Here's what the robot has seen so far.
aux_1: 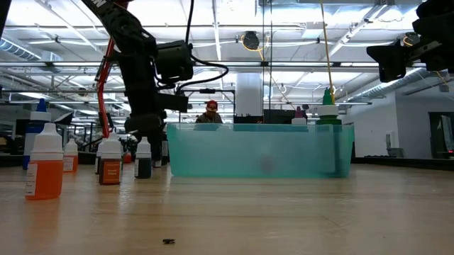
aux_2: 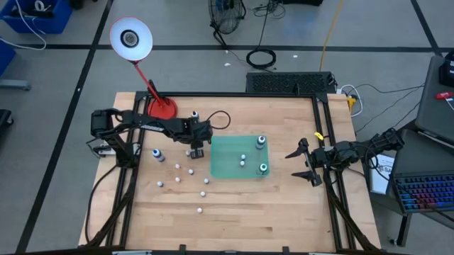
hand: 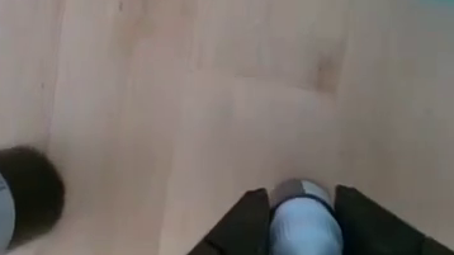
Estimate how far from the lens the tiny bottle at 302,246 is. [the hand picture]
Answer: 7.9 cm
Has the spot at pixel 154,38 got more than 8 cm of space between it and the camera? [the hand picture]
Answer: Yes
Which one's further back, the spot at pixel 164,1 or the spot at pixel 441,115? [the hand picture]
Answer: The spot at pixel 164,1
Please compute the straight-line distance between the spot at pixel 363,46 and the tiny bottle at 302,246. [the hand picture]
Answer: 6.4 cm
